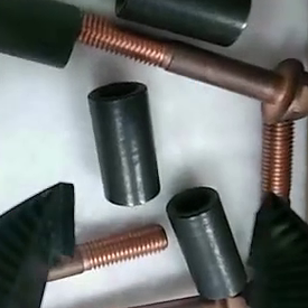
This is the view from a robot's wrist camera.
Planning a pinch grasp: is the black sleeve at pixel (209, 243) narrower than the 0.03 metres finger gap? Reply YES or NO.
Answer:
YES
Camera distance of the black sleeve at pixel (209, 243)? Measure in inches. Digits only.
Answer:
6.3
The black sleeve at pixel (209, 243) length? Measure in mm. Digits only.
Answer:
38
